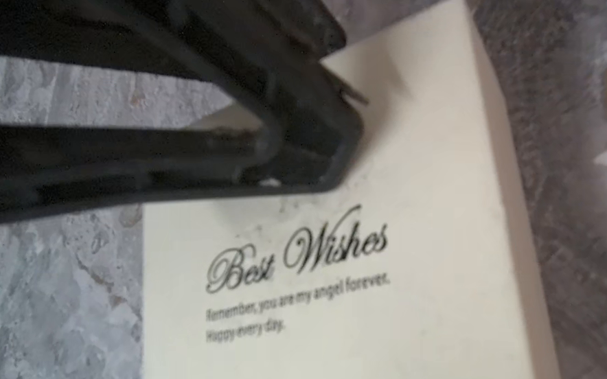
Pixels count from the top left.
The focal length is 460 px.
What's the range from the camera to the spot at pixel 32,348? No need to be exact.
approximately 19 centimetres
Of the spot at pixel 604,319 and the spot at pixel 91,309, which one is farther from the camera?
the spot at pixel 91,309
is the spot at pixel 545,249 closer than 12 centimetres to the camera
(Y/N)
Y
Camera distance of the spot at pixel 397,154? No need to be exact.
approximately 8 centimetres
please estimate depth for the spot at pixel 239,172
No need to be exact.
approximately 8 centimetres
